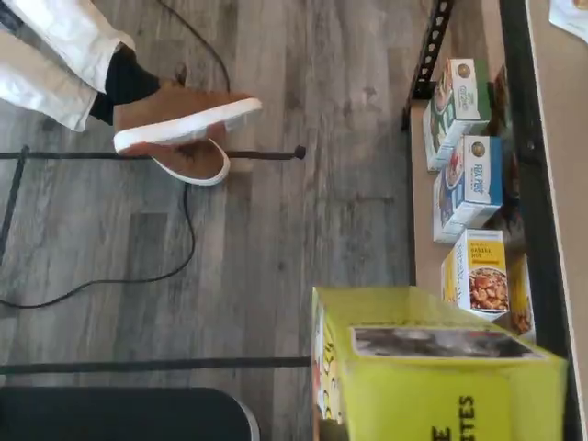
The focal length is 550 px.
Query: Along the viewing direction, how far away is point column 145, row 350? Roughly is fine. Write numbers in words.
Result: one hundred thirteen centimetres
Query: Work out whether point column 433, row 133 or point column 146, row 43 is the more distant one.
Result: point column 146, row 43
Query: Tell me how far into the scene point column 36, row 40 sits, measured from the camera. Roughly is fine. Write numbers in words.
Result: one hundred twenty-nine centimetres
